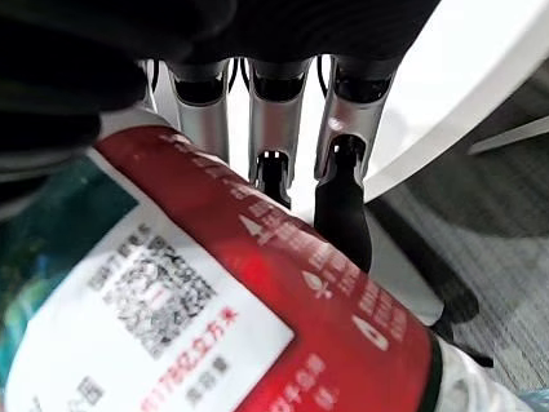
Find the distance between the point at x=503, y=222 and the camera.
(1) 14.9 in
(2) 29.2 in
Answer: 2
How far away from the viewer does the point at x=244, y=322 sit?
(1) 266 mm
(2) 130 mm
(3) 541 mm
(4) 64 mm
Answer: 4
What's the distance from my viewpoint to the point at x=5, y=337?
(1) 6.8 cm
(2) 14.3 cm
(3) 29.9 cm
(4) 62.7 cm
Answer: 1
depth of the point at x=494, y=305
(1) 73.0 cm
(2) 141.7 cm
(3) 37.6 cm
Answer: 1
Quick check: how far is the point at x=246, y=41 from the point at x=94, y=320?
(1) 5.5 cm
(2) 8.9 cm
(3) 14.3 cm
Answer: 1
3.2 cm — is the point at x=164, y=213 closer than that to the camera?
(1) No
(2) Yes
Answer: 1
